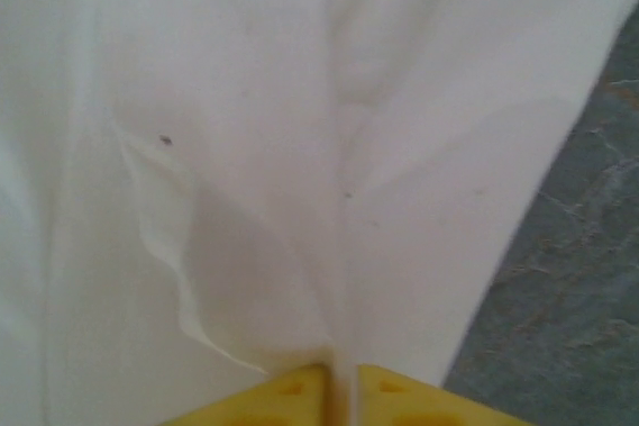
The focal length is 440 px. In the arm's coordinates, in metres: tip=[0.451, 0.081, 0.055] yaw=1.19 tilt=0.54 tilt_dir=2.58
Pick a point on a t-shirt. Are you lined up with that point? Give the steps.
T-shirt: pixel (257, 179)
Going straight down, the gripper lands at: (336, 371)
Error right in the picture ≈ -0.021 m
Error up in the picture ≈ 0.050 m
Picture right, in the arm's axes = (cos(yaw), sin(yaw)) = (cos(1.19), sin(1.19)) = (0.372, 0.928)
Picture up, in the arm's axes = (-sin(yaw), cos(yaw)) = (-0.928, 0.372)
Move = error right · picture right + error up · picture up = -0.021 · (0.372, 0.928) + 0.050 · (-0.928, 0.372) = (-0.054, -0.001) m
Goal = tip + move = (0.451, 0.081) + (-0.054, -0.001) = (0.397, 0.080) m
Distance to move = √((-0.054)² + (-0.001)²) = 0.054 m
Lined up (within 0.02 m)? 0.054 ≥ 0.02, so no
